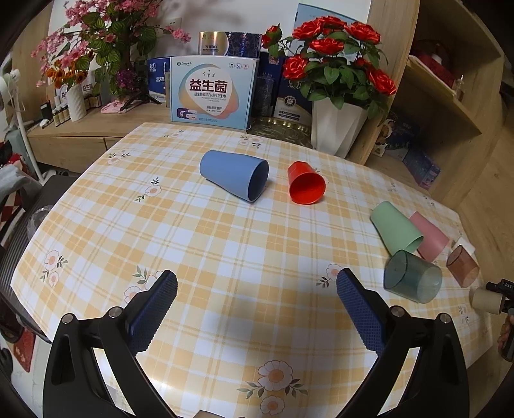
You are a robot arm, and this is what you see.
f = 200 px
Prompt: Longest side of the blue cup seen at (241, 174) — how long?
Response: About 12.0 cm.

Prompt: In three-dimensional space, how far apart are the white vase seen at (336, 128) and the pale blue box seen at (211, 87)?
Response: ~38.7 cm

Prompt: Find the depth of the red cup seen at (307, 186).
Response: Its depth is about 36.9 cm.

Prompt: I'd like to know the width of the blue cup seen at (241, 174).
Response: 6.3 cm, roughly.

Prompt: Estimate how far from the lens the white vase seen at (336, 128) is.
Response: Maybe 47.0 cm.

Prompt: Need the farther of the pale blue box seen at (211, 87) and the blue cup seen at (241, 174) from the camera.
Response: That's the pale blue box.

